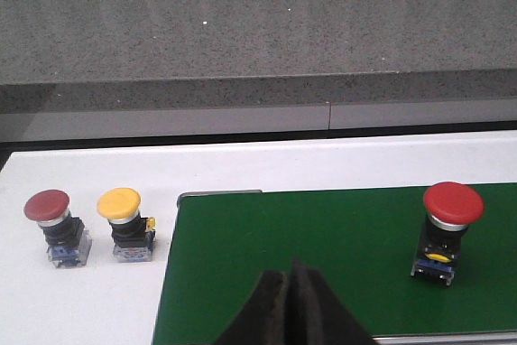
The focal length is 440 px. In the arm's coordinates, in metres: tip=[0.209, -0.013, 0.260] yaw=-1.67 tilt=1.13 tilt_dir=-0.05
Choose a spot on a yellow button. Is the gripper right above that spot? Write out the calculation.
Yellow button: pixel (118, 203)
Spot straight below the gripper: below the image
Offset right in the image ≈ -0.163 m
Offset up in the image ≈ 0.217 m
Image right, in the arm's axes = (cos(yaw), sin(yaw)) = (cos(-1.67), sin(-1.67)) = (-0.099, -0.995)
Image up, in the arm's axes = (-sin(yaw), cos(yaw)) = (0.995, -0.099)
Move = offset right * image right + offset up * image up = -0.163 * (-0.099, -0.995) + 0.217 * (0.995, -0.099) = (0.232, 0.141) m
Goal = tip + move = (0.209, -0.013) + (0.232, 0.141) = (0.441, 0.128) m
Length of the move = sqrt(0.232^2 + 0.141^2) = 0.271 m
Lined up (within 0.02 m)? 0.271 >= 0.02, so no
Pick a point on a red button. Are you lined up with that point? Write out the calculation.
Red button: pixel (453, 202)
Spot straight below the gripper: below the image
Offset right in the image ≈ 0.107 m
Offset up in the image ≈ 0.157 m
Image right, in the arm's axes = (cos(yaw), sin(yaw)) = (cos(-1.67), sin(-1.67)) = (-0.099, -0.995)
Image up, in the arm's axes = (-sin(yaw), cos(yaw)) = (0.995, -0.099)
Move = offset right * image right + offset up * image up = 0.107 * (-0.099, -0.995) + 0.157 * (0.995, -0.099) = (0.146, -0.122) m
Goal = tip + move = (0.209, -0.013) + (0.146, -0.122) = (0.355, -0.135) m
Length of the move = sqrt(0.146^2 + (-0.122)^2) = 0.190 m
Lined up (within 0.02 m)? 0.190 >= 0.02, so no
